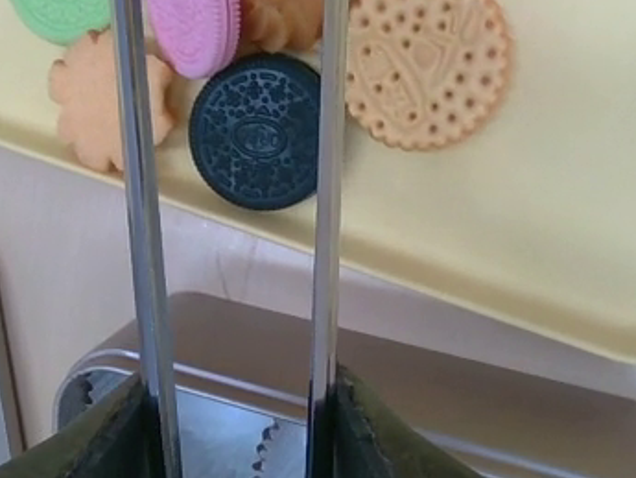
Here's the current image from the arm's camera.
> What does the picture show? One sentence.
A gripper with two long metal fingers reaches over an assortment of cookies, with a shiny metal object nearby.
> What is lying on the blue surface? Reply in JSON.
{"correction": "the surface is pale yellow, not blue", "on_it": "cookies"}
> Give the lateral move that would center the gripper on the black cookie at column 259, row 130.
It's 0.3 cm right.
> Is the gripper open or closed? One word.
Open
